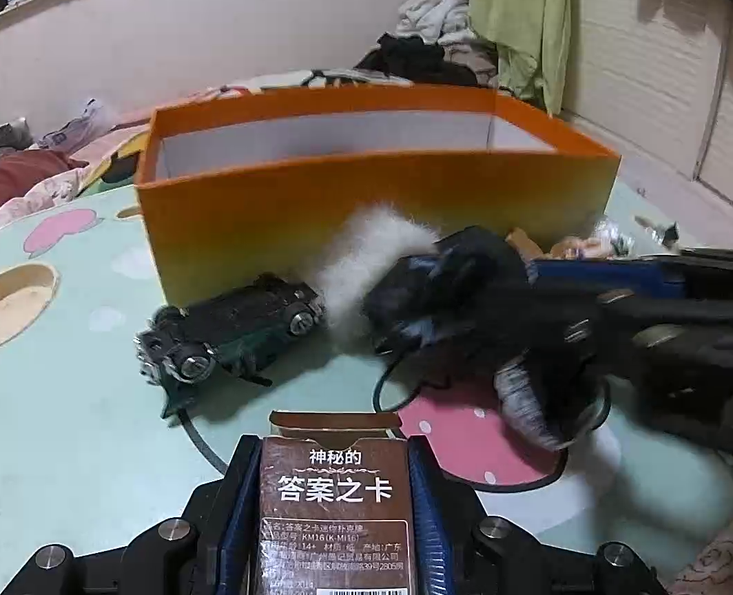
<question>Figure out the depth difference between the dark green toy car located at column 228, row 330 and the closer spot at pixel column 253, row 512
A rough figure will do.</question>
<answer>4 centimetres</answer>
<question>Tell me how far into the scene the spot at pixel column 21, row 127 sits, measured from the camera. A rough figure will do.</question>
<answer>95 centimetres</answer>
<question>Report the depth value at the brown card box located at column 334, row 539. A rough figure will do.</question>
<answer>9 centimetres</answer>
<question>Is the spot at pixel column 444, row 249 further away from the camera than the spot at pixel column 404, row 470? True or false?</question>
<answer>true</answer>
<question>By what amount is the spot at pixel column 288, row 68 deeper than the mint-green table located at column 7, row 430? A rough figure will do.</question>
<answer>114 centimetres</answer>
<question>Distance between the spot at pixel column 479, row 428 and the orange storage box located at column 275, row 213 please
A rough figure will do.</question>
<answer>10 centimetres</answer>
